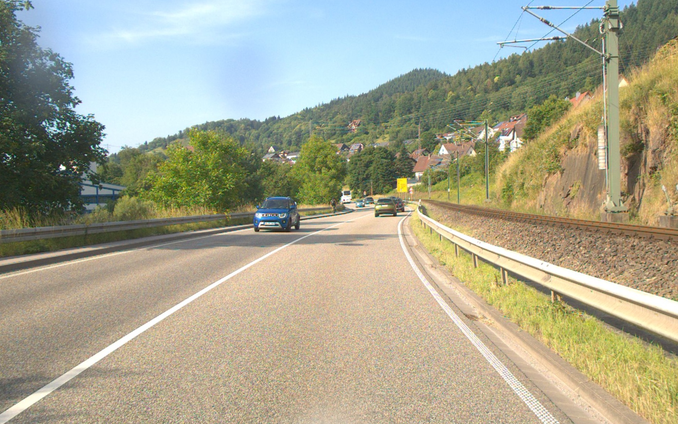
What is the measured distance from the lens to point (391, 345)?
649 cm

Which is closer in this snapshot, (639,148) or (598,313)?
(598,313)

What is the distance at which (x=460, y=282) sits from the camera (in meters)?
10.9

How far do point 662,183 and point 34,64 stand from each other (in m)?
19.2

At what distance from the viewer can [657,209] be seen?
1961 cm

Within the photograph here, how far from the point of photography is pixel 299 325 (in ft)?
24.3

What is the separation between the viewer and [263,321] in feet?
24.8

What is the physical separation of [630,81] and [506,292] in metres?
22.7

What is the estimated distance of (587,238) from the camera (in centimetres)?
1203

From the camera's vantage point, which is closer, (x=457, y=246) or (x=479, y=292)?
(x=479, y=292)

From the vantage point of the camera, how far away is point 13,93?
703 inches

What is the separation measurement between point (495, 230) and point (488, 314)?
1063 cm

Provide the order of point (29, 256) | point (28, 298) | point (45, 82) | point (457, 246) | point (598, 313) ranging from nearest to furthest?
point (598, 313)
point (28, 298)
point (29, 256)
point (457, 246)
point (45, 82)

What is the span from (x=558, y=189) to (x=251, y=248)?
62.7 ft

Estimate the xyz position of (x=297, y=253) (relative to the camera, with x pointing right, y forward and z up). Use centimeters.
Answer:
(-108, 1638, -104)

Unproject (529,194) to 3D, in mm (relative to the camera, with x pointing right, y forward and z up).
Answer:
(11683, 37914, 1031)

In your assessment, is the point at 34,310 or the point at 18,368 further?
the point at 34,310

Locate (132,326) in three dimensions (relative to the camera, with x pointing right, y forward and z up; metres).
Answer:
(-2.36, 7.17, -1.24)

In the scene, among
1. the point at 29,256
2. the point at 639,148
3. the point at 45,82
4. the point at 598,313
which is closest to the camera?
the point at 598,313

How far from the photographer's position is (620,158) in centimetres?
2463

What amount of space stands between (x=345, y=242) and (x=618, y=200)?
33.4 feet

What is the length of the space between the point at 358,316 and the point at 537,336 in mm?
2300

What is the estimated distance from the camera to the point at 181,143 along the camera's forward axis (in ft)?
128
